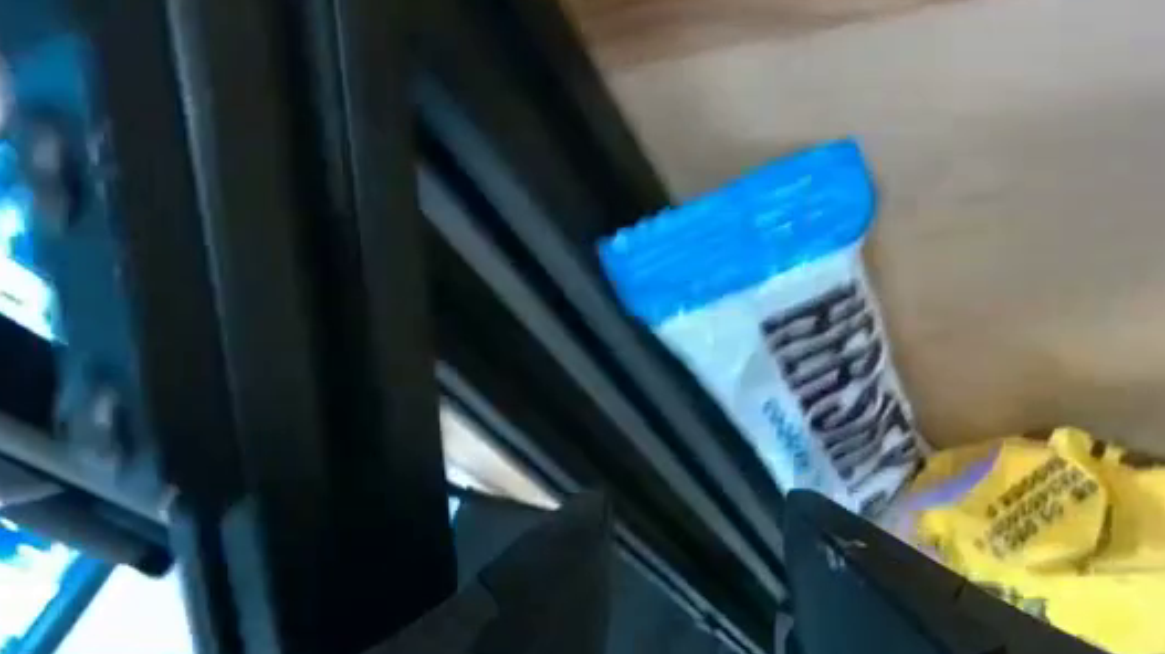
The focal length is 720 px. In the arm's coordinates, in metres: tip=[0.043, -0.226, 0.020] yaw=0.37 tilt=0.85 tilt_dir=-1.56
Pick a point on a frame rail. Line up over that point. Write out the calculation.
Frame rail: pixel (569, 363)
Spot straight below the gripper: (748, 413)
Offset right in the image ≈ -0.031 m
Offset up in the image ≈ 0.001 m
Image right, in the arm's axes = (cos(yaw), sin(yaw)) = (cos(0.37), sin(0.37)) = (0.932, 0.362)
Image up, in the arm's axes = (-sin(yaw), cos(yaw)) = (-0.362, 0.932)
Move = offset right × image right + offset up × image up = -0.031 × (0.932, 0.362) + 0.001 × (-0.362, 0.932) = (-0.029, -0.010) m
Goal = tip + move = (0.043, -0.226) + (-0.029, -0.010) = (0.014, -0.236) m
Length of the move = √((-0.029)² + (-0.010)²) = 0.031 m
Lined up to begin with (within 0.02 m)? 0.031 ≥ 0.02, so no
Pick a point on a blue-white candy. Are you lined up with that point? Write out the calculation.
Blue-white candy: pixel (779, 330)
Spot straight below the gripper: (748, 413)
Offset right in the image ≈ 0.001 m
Offset up in the image ≈ 0.018 m
Image right, in the arm's axes = (cos(yaw), sin(yaw)) = (cos(0.37), sin(0.37)) = (0.932, 0.362)
Image up, in the arm's axes = (-sin(yaw), cos(yaw)) = (-0.362, 0.932)
Move = offset right × image right + offset up × image up = 0.001 × (0.932, 0.362) + 0.018 × (-0.362, 0.932) = (-0.006, 0.017) m
Goal = tip + move = (0.043, -0.226) + (-0.006, 0.017) = (0.037, -0.209) m
Length of the move = √((-0.006)² + 0.017²) = 0.018 m
Lined up (within 0.02 m)? 0.018 < 0.02, so yes
